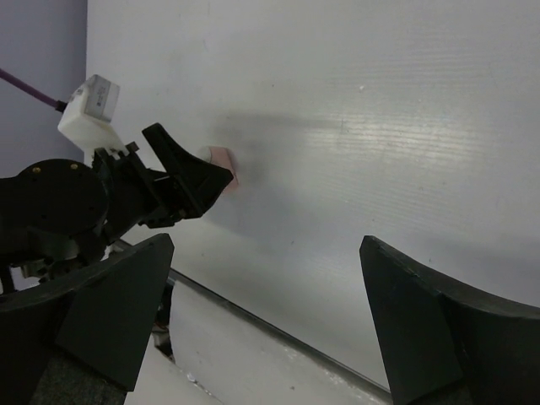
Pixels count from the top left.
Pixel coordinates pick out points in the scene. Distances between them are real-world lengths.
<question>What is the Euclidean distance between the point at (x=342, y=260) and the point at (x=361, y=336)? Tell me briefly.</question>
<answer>Roughly 7.7 cm in a straight line.</answer>
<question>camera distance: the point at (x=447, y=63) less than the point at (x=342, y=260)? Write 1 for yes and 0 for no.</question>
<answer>1</answer>
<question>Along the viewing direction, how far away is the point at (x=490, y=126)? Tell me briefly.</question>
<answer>25.0 cm from the camera.</answer>
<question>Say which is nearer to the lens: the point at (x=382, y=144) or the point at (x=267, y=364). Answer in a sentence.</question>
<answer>It's the point at (x=382, y=144).</answer>
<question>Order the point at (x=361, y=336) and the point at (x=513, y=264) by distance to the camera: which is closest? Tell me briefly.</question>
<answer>Going with the point at (x=513, y=264).</answer>
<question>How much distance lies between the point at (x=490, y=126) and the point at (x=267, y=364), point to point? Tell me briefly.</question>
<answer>Straight line: 34.6 cm.</answer>
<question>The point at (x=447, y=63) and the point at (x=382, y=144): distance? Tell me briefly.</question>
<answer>About 8.2 cm apart.</answer>
